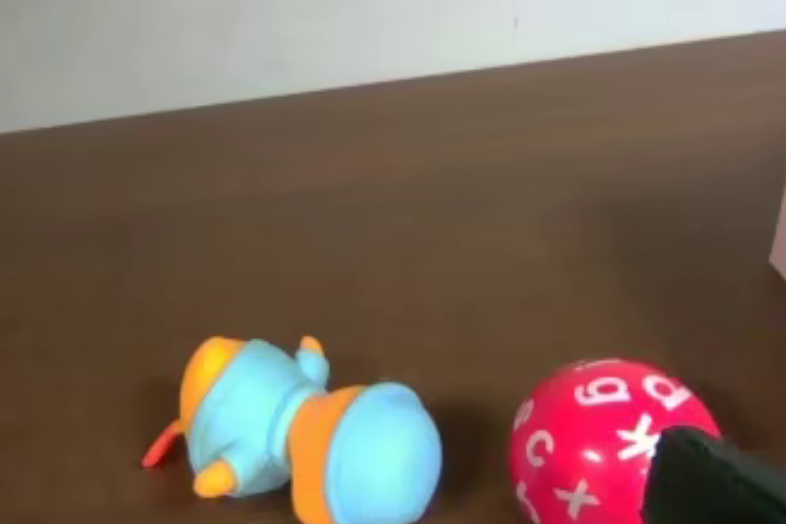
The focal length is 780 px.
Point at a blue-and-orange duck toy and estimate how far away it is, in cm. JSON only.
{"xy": [272, 431], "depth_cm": 28.1}
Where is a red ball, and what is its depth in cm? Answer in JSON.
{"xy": [594, 419], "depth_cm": 23.7}
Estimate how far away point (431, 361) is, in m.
0.34
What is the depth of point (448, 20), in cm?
59.3
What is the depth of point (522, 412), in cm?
26.1
